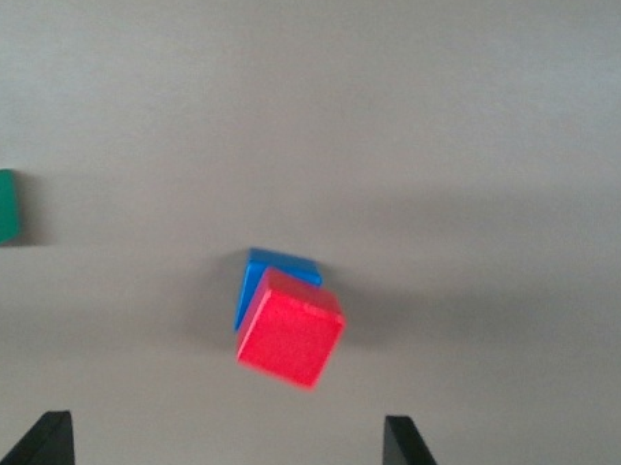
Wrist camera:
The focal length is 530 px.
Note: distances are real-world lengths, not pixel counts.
[INFO] the point at (x=298, y=309) to the point at (x=360, y=461) dist: 0.20 m
[INFO] the point at (x=586, y=3) depth: 0.37 m
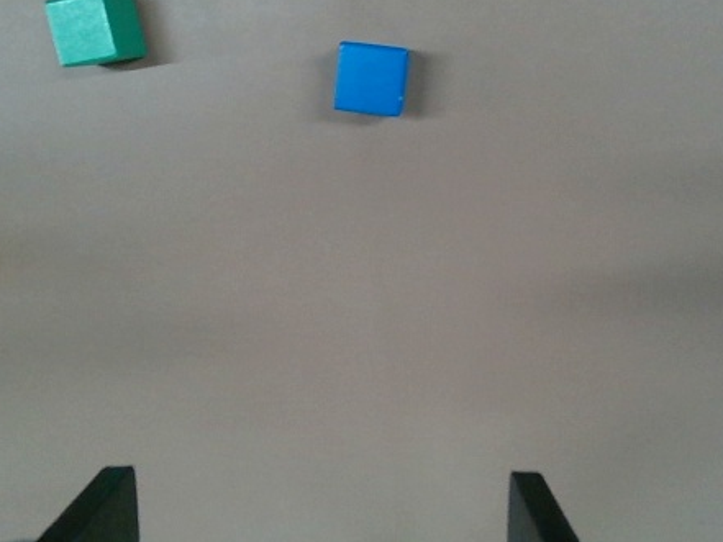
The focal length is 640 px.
[INFO] the point at (x=640, y=282) to the point at (x=418, y=438) dist: 0.25 m
[INFO] the point at (x=545, y=31) depth: 0.48 m
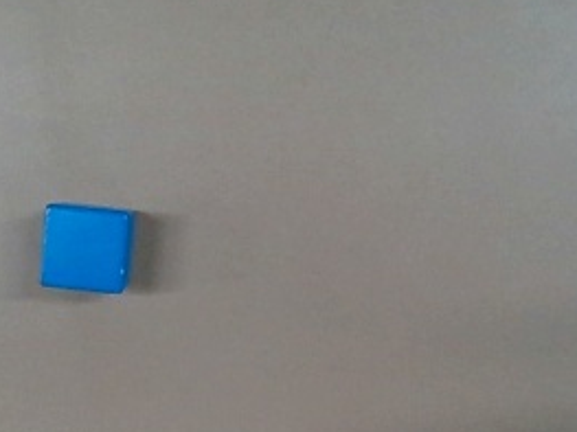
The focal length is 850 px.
[INFO] the point at (x=77, y=169) to the point at (x=277, y=395) dist: 0.20 m
[INFO] the point at (x=58, y=29) depth: 0.54 m
